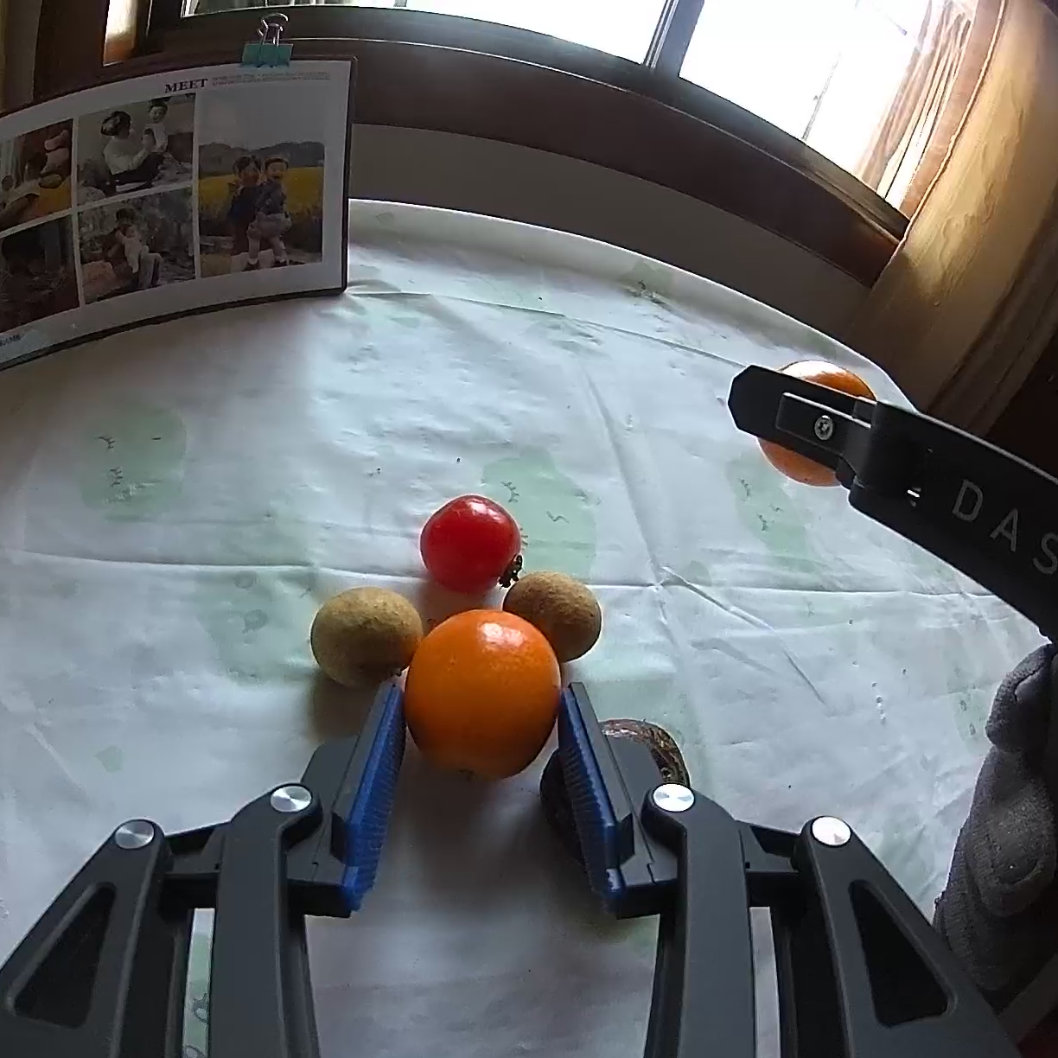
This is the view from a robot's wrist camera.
The small red tomato located at (x=471, y=540) is the target; the vertical direction the stiff photo board located at (x=135, y=247) needs to travel in the image is down.
direction to move the small red tomato located at (x=471, y=540) to reach the stiff photo board located at (x=135, y=247), left or right: left
